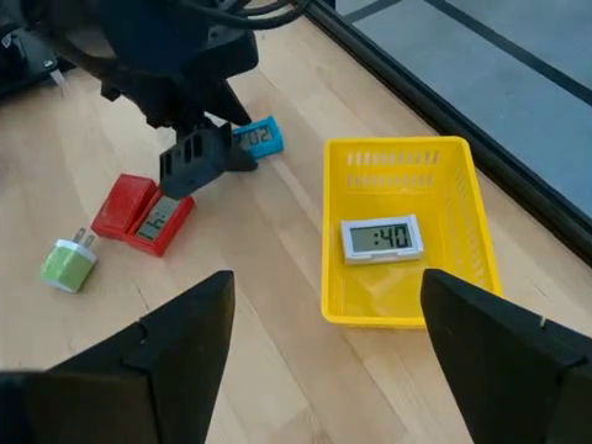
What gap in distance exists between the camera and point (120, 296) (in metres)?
0.332

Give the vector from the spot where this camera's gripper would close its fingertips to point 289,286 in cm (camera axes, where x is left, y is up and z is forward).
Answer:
(1.6, -3.4, 21.6)

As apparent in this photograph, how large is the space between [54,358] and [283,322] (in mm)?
179

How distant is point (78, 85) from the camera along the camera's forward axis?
1.571ft

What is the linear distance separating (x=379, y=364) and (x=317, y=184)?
0.550 feet

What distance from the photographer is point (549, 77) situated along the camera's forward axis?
160.6 centimetres

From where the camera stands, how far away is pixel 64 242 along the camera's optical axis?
32.8 cm

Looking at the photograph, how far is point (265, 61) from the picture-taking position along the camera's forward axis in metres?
0.475

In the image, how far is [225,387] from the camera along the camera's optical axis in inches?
11.37

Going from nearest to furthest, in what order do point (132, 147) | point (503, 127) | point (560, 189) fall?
point (132, 147), point (560, 189), point (503, 127)

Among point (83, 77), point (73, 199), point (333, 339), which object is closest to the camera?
point (333, 339)

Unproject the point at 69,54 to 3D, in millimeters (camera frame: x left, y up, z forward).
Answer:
(149, 110, 262)

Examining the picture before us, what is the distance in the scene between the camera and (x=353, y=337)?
300 millimetres

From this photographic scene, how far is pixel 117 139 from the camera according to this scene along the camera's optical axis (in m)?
0.426

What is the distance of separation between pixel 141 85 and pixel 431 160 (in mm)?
235

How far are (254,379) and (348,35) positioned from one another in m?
0.384

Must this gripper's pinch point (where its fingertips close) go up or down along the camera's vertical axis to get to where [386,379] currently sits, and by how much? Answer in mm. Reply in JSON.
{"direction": "down", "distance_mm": 93}

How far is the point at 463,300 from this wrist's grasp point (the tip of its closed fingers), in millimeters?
35

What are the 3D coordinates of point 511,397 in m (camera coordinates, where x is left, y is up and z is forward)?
(-0.038, -0.031, 0.070)

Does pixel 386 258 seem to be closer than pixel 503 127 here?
Yes

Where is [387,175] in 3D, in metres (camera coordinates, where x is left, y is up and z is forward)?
(-0.080, 0.040, 0.348)

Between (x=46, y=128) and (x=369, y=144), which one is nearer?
(x=369, y=144)

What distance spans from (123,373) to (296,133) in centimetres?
37.2

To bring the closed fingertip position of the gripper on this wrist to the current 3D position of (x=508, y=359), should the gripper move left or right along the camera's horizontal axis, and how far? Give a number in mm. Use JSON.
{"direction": "right", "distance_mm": 27}

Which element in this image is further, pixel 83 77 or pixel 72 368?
pixel 83 77

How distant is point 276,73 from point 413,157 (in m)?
0.212

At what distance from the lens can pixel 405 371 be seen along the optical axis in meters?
0.285
